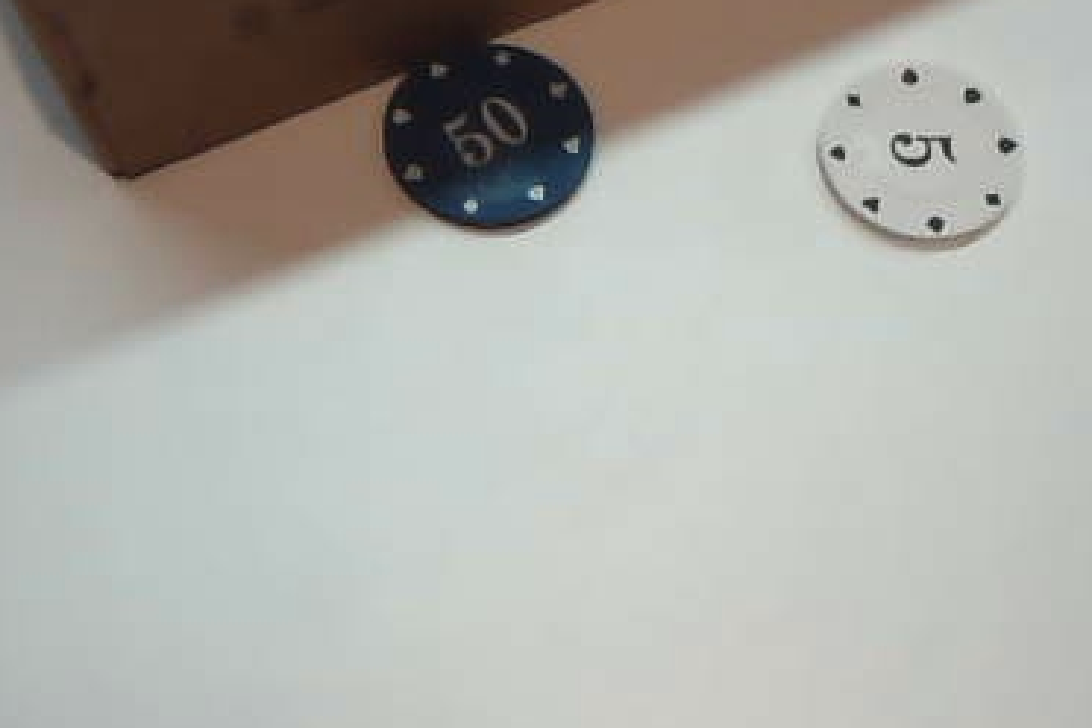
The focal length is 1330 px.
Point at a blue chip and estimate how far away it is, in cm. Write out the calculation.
Location: (488, 130)
Edges: (386, 136), (591, 136)
Apparent size = 591 - 386 = 205 px
Real size: about 3.7 cm
Distance = focal length * real size / apparent size = 1330 * 3.7 / 205 = 24.0 cm
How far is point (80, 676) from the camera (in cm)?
20.6
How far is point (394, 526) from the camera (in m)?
0.217
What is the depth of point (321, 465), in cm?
22.0
